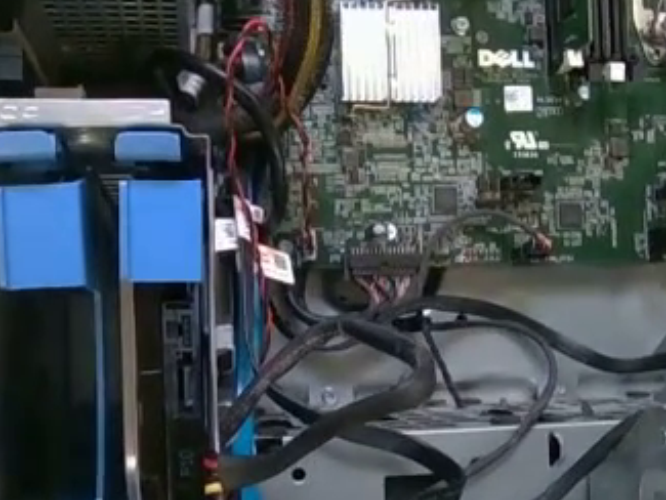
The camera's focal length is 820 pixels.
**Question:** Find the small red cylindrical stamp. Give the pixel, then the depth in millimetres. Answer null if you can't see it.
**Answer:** null

**Question:** Give a pixel on any disk, and its distance along the optical axis in millimetres. Answer null if you can't see it.
**Answer:** (177, 384), 207 mm

**Question:** Point to the motherboard, then give the depth in millimetres. Answer null if you can't see it.
**Answer:** (529, 89), 378 mm

